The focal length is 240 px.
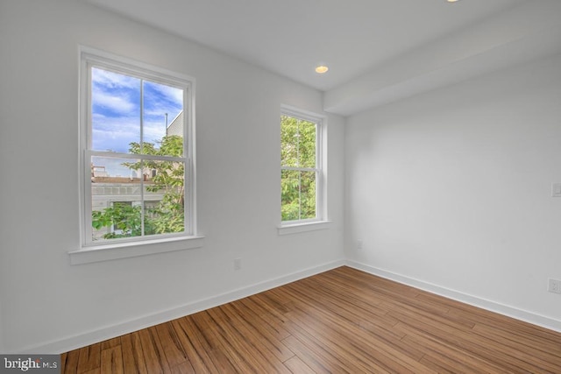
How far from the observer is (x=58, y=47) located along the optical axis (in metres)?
1.77

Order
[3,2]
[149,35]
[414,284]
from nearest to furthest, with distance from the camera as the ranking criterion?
[3,2] → [149,35] → [414,284]

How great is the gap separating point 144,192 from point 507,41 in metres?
3.32

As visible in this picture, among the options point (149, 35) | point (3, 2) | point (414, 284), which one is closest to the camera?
point (3, 2)

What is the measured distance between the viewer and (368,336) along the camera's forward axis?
6.57 ft

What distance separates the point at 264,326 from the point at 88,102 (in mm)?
2415

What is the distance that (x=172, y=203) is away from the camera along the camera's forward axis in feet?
7.75

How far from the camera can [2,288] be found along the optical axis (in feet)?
5.25

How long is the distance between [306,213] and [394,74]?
2.06 metres

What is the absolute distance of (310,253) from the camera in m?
3.43

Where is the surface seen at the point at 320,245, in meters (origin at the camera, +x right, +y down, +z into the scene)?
(0.59, 0.87, 3.56)

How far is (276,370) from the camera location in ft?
5.37

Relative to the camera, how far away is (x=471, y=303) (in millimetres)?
2574

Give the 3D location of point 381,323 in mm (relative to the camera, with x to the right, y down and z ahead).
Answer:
(932, 1259, 2201)

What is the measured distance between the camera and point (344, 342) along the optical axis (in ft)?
6.33

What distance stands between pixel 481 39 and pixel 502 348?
8.29 feet

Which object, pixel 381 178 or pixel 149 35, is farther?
pixel 381 178

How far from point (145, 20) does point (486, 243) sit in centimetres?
393

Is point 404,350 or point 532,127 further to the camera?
point 532,127

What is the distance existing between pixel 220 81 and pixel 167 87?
53 centimetres

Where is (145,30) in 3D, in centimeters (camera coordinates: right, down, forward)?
(-120, -140, 213)

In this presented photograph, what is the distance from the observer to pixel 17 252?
1644 millimetres
